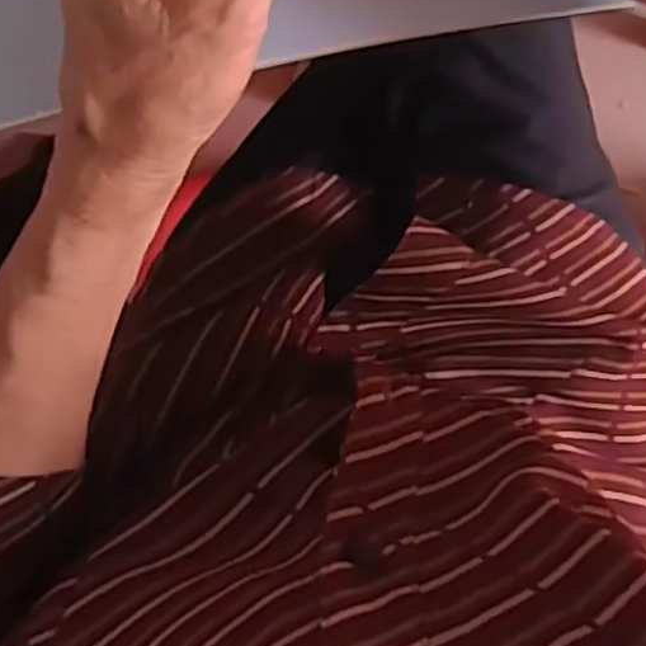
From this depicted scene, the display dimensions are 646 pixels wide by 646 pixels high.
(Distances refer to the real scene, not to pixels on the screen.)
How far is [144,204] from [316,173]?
0.203m

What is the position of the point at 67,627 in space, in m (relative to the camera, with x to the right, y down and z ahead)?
(-0.077, 0.089, 0.272)

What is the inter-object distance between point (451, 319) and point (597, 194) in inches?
4.70

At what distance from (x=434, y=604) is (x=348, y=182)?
233 mm

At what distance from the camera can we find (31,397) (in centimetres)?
26.8

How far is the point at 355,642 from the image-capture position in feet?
0.788

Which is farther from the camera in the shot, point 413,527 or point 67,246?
point 413,527

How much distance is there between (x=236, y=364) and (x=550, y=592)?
171 millimetres

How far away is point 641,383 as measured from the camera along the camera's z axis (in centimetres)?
40.8

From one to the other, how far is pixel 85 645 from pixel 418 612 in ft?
0.326

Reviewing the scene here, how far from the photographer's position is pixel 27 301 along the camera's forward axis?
0.816ft

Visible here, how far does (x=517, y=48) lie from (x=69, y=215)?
259 mm

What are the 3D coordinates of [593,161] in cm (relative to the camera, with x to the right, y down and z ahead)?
(15.2, -9.1, 43.7)

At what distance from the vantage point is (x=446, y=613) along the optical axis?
0.261 m

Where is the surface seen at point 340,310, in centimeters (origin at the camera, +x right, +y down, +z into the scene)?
(0.9, -0.9, 39.9)

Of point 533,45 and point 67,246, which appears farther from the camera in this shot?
point 533,45

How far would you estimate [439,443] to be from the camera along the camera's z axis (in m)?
0.333

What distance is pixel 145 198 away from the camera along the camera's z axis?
23.0 centimetres

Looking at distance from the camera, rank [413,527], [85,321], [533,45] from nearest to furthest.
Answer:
[85,321] → [413,527] → [533,45]

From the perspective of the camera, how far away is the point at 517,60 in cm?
39.2

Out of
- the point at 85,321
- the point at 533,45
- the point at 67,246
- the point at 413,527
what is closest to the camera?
the point at 67,246

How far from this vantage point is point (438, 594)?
270 mm
